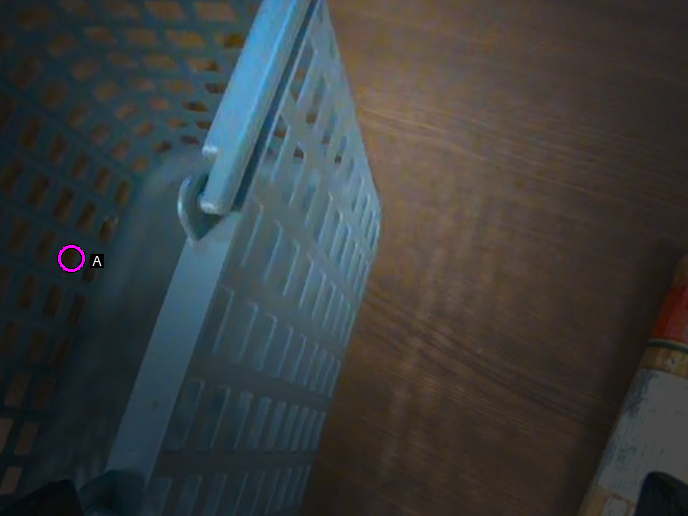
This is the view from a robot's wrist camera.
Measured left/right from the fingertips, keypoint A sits 235 mm left.
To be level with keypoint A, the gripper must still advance 349 mm.
